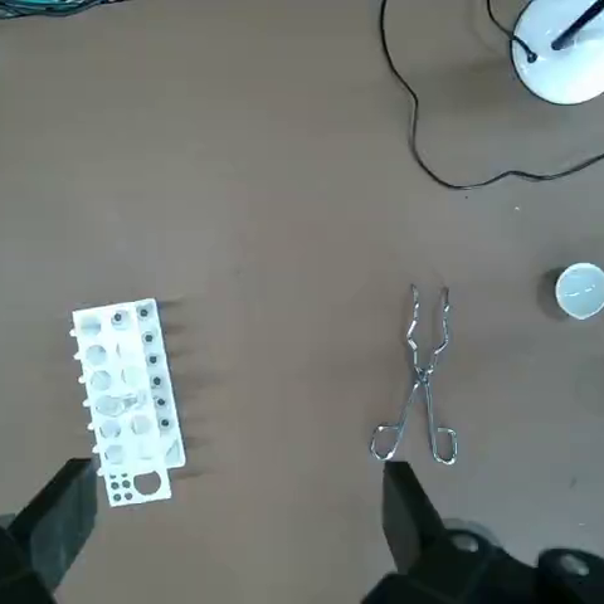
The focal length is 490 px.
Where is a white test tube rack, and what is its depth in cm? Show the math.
Position in the image: (125, 385)
Edge pixels: (111, 305), (148, 500)
Span in pixels = sqrt((148 - 111)**2 + (500 - 305)**2) = 198 px
Real span ~ 22.2 cm
Distance = focal length * real span / span in pixels = 490 * 22.2 / 198 = 54.9 cm
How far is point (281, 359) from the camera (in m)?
0.62
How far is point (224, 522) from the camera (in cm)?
64.1
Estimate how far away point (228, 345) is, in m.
0.62
